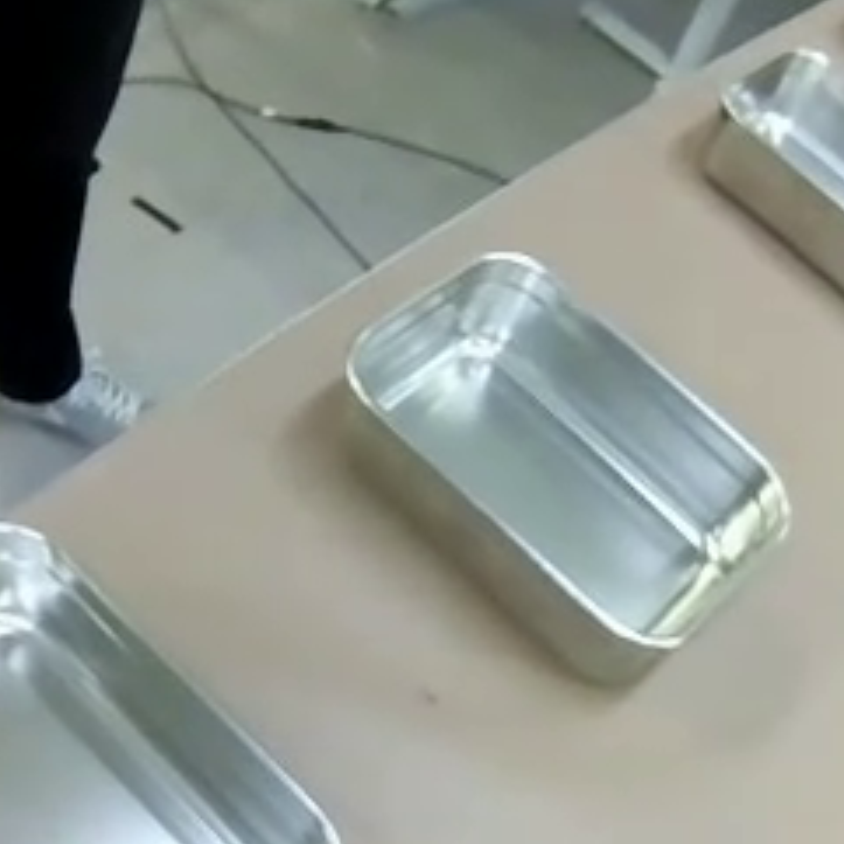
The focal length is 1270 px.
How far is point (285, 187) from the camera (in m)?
1.868
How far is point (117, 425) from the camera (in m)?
1.559
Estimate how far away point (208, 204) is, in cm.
182.2
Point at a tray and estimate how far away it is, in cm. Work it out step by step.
Position in the image: (579, 481)
Edge pixels: (393, 313), (715, 604)
Size in the image = sqrt((715 - 393)^2 + (604 - 313)^2) = 434 px
True size: about 19.1 cm
Depth = focal length * true size / size in the image = 1270 * 19.1 / 434 = 55.9 cm
